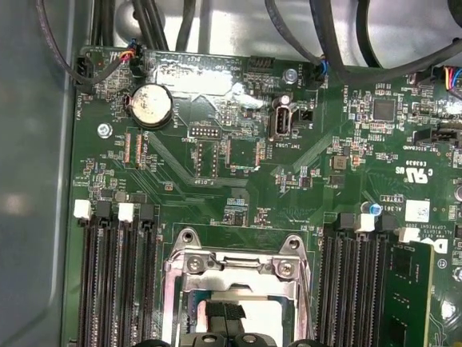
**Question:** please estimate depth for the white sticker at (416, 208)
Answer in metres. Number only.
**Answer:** 0.171

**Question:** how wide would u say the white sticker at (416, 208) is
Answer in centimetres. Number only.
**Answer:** 1.3

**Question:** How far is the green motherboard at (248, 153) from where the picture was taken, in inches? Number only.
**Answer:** 6.6

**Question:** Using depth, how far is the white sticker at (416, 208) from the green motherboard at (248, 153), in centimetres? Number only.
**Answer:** 9.7

